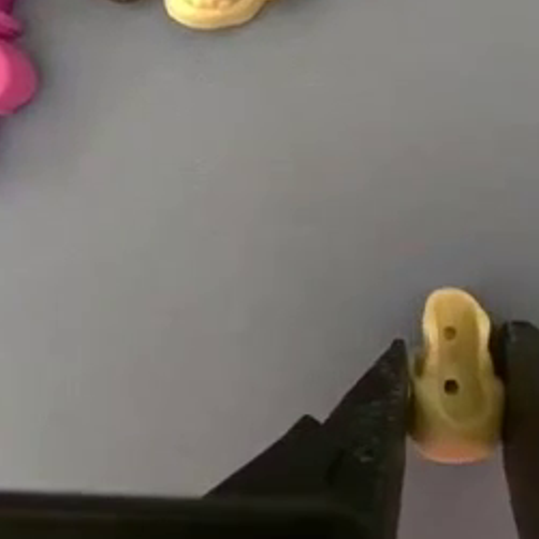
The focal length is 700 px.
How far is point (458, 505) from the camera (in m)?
0.111
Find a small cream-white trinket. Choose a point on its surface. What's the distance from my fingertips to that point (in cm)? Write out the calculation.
Where the fingertips would meet: at (427, 363), depth ≈ 11.0 cm
Small cream-white trinket: at (454, 374), depth ≈ 10.0 cm
Forward = object depth - fingertip depth = 10.0 - 11.0 = -1.0 cm
Right of the fingertips ≈ 0.3 cm
Down from the fingertips ≈ 0.0 cm
Straight-line distance = sqrt(forward^2 + right^2 + down^2) = sqrt((-1.0)^2 + 0.3^2 + 0.0^2) = 1.0 cm
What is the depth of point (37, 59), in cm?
11.3
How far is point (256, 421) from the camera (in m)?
0.114
